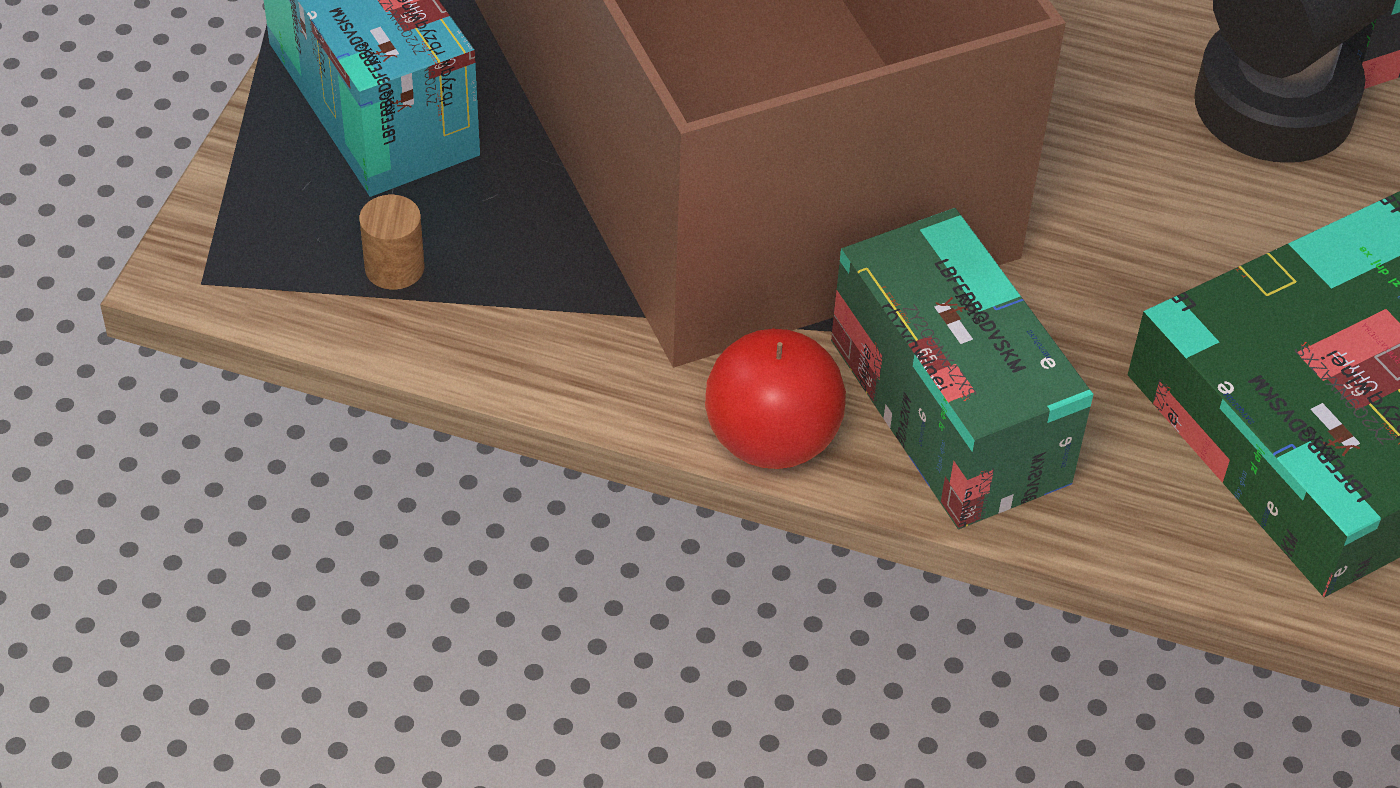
The cylinder at <392, 241> appears at a camera distance of 1.33 m.
As far as I can tell, the box at <382, 82> is 1.34 m from the camera.
The 3D distance between pixel <807, 627> and the cylinder at <392, 241> comes to 0.96 m.
